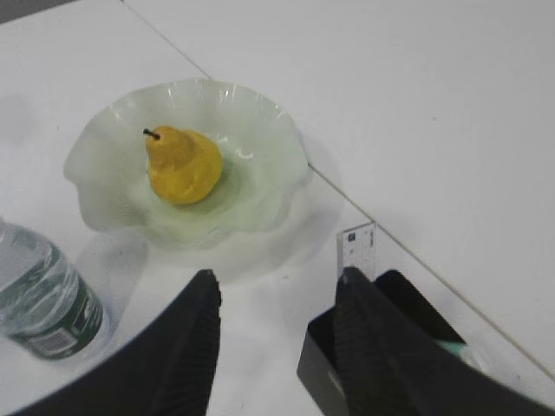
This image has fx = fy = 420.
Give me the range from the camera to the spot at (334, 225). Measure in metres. 0.418
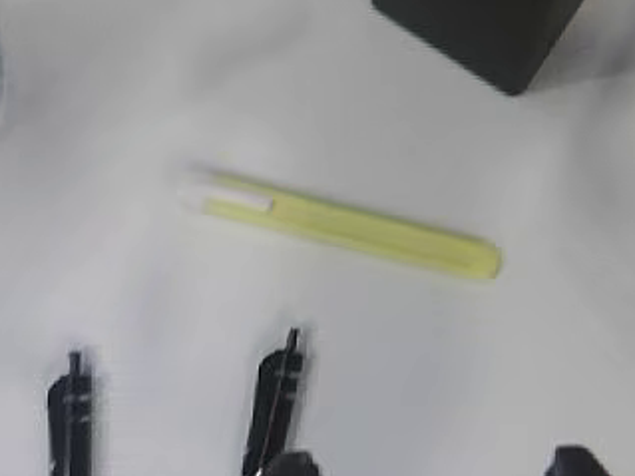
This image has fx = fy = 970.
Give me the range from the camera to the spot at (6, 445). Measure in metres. 0.389
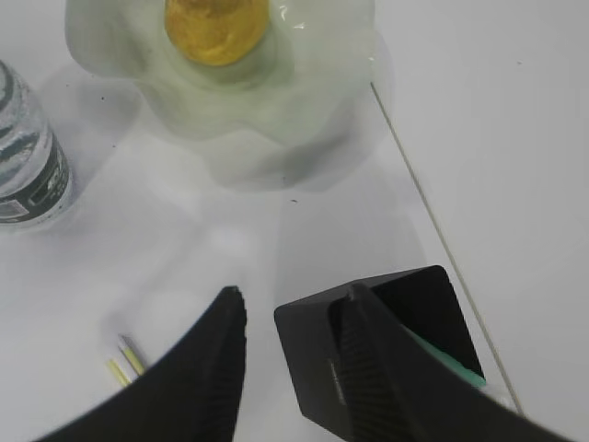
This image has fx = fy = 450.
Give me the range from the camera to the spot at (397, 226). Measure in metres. 0.360
